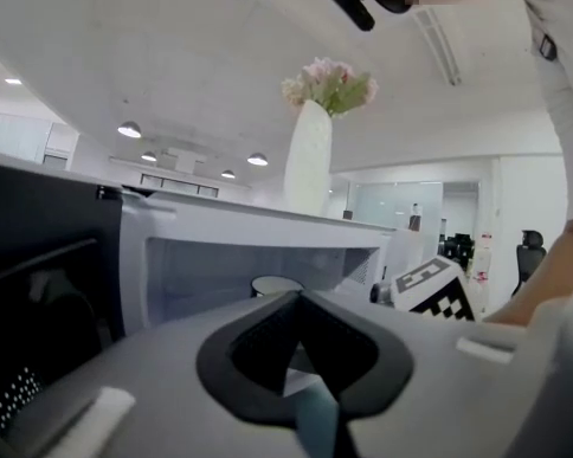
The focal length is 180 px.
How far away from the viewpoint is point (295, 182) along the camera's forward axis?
259 millimetres

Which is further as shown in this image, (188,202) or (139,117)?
(139,117)

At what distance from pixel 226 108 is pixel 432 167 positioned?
5.175 m

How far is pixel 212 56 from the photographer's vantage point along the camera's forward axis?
2150 mm

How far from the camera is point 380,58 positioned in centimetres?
177.5

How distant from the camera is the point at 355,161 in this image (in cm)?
326.0

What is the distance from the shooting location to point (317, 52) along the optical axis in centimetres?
195.6

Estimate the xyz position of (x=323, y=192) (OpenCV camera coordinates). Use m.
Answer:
(0.059, -0.058, 0.274)

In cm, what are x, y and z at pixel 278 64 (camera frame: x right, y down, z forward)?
(-16.2, -284.9, 233.3)

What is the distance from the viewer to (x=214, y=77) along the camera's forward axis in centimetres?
269.9

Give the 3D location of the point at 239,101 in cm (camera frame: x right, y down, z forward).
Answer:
(-114.0, -298.3, 349.2)

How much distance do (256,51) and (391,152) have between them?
2908 mm

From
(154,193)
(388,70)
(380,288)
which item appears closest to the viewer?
(154,193)

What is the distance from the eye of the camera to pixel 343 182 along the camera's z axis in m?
5.173

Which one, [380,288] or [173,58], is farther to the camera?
[173,58]

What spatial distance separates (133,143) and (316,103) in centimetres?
719.3

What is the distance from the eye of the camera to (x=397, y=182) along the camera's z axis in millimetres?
4223

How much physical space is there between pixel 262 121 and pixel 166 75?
260.8 cm

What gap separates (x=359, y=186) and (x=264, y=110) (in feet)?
11.550

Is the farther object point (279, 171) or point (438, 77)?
point (279, 171)

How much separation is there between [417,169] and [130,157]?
899.5 centimetres

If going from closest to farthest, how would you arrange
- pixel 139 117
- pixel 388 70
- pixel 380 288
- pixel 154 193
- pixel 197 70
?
1. pixel 154 193
2. pixel 380 288
3. pixel 388 70
4. pixel 197 70
5. pixel 139 117

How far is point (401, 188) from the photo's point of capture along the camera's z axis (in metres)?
4.101
